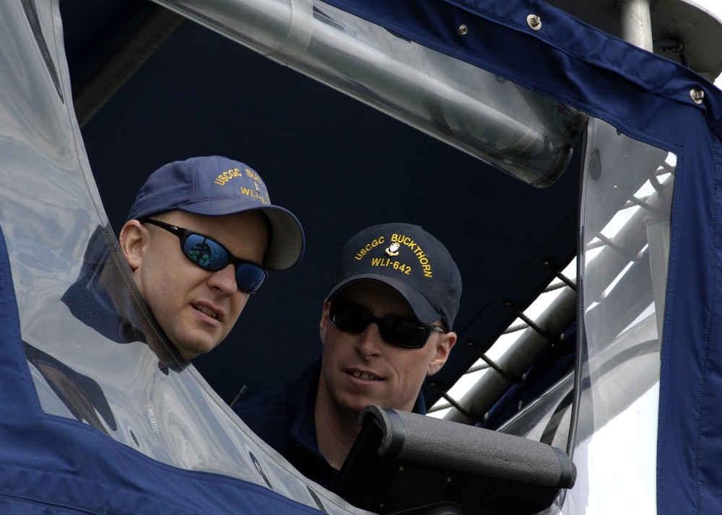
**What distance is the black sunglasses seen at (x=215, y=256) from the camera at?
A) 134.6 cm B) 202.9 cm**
B)

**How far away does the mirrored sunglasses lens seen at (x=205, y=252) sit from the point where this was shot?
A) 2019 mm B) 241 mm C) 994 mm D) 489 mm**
A)

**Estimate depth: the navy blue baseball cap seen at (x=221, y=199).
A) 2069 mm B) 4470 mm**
A)

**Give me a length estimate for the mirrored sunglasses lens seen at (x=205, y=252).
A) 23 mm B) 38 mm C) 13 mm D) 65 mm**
D)

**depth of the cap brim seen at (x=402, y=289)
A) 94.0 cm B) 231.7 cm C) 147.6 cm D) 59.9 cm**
B)

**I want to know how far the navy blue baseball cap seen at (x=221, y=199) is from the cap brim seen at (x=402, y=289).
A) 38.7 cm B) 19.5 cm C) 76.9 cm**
A)

